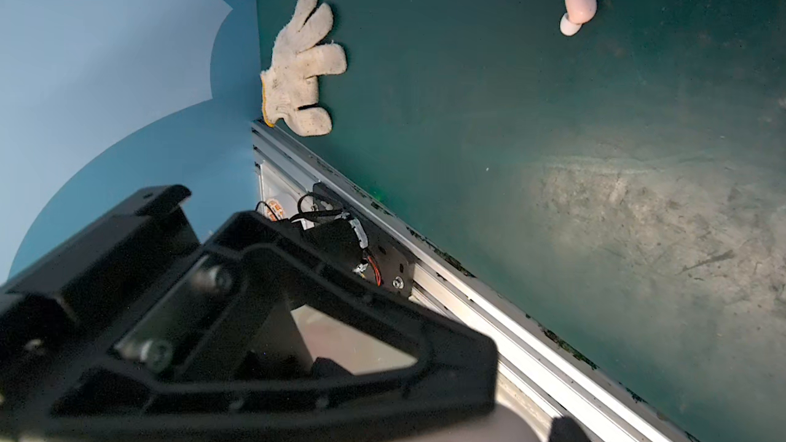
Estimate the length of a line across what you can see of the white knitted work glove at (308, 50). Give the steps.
Physical size ~ 15.8 cm
Opposite edges: (290, 128), (320, 2)
Apparent size = sqrt((320 - 290)**2 + (128 - 2)**2) = 130 px
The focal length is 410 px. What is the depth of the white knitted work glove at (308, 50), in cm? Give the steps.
Depth = focal length * physical size / apparent size = 410 * 15.8 / 130 = 49.8 cm
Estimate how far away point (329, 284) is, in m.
0.103
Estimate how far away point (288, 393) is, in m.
0.077
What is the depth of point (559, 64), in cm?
26.9
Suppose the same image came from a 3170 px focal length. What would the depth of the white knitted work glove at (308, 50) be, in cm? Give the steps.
Depth = focal length * physical size / apparent size = 3170 * 15.8 / 130 = 385.3 cm
